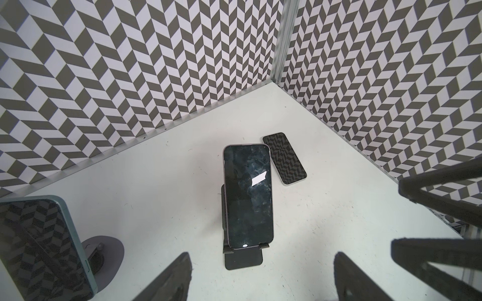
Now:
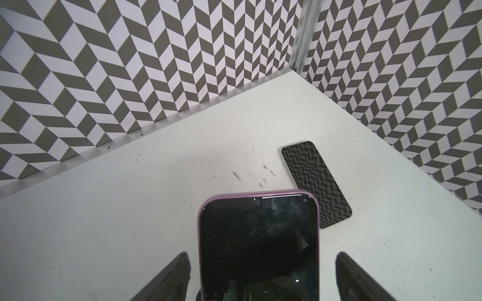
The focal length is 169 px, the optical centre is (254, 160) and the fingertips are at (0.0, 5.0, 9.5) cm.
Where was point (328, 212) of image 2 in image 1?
[292, 175]
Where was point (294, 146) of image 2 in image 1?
[271, 135]
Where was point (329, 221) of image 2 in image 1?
[292, 180]
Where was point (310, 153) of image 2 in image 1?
[283, 139]
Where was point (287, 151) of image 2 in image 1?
[266, 138]
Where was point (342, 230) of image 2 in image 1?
[300, 186]
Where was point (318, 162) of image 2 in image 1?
[287, 145]
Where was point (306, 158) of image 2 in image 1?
[279, 143]
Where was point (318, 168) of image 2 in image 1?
[287, 149]
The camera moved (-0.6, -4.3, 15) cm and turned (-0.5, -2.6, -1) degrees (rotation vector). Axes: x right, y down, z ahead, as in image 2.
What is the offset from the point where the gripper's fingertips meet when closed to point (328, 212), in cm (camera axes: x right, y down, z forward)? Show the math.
Match in image 1: (292, 175)
Lens distortion: small, but non-square pixels can throw off triangulation
Depth by eye ≈ 27.0 cm
Right of the camera ≈ 11.7 cm
Down from the camera ≈ 7.7 cm
Offset = (right, down, depth) − fingertips = (11.7, 7.7, 27.0) − (0.0, 5.0, 9.5) = (11.7, 2.7, 17.5) cm
Between the fingers? no
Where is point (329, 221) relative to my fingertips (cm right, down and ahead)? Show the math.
Match in image 1: (292, 180)
Lens distortion: small, but non-square pixels can throw off triangulation
Depth by eye ≈ 26.3 cm
Right of the camera ≈ 11.6 cm
Down from the camera ≈ 8.9 cm
Offset = (right, down, depth) − fingertips = (11.6, 8.9, 26.3) − (0.0, 5.0, 9.5) = (11.6, 3.9, 16.8) cm
Between the fingers? no
